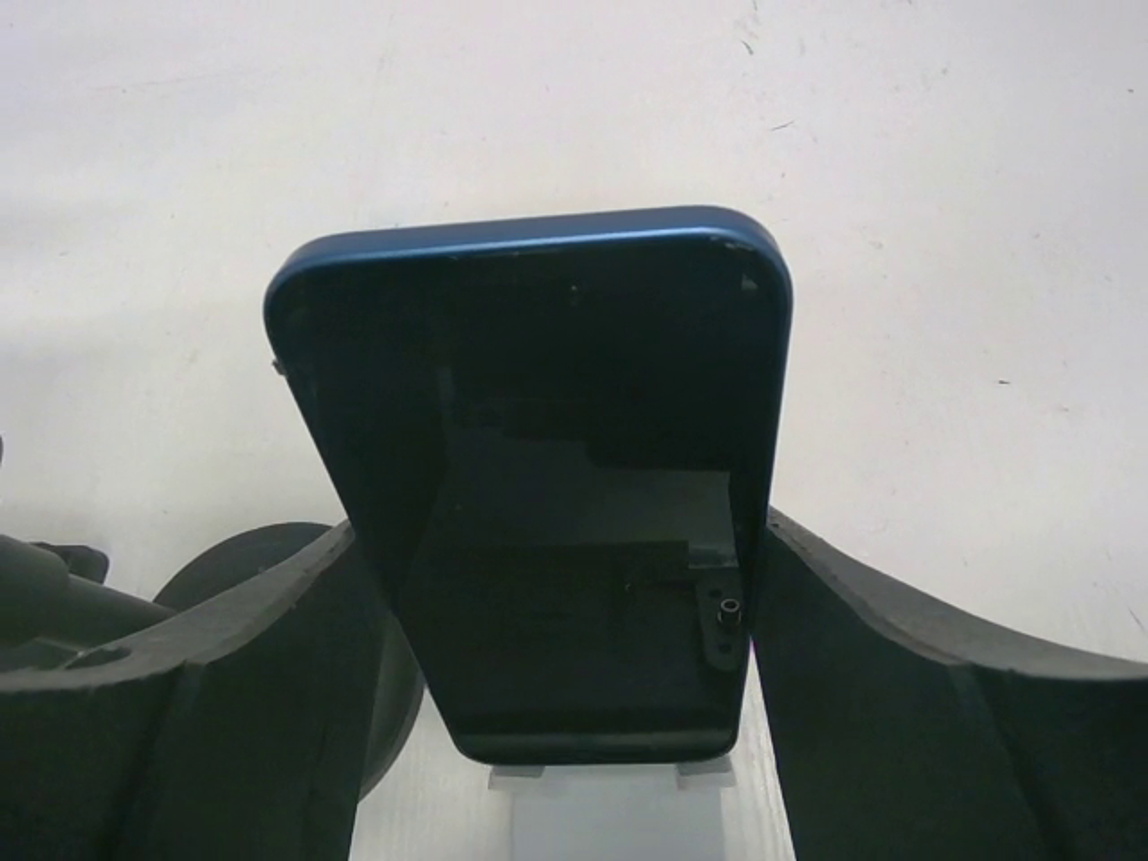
(1) Set the gripper width for the blue-edged phone at (556, 411): how wide is it (m)?
Solution: I'd say 0.070 m.
(2) distance from camera to the white phone stand at (610, 808) (m)?
Solution: Maybe 0.226 m.
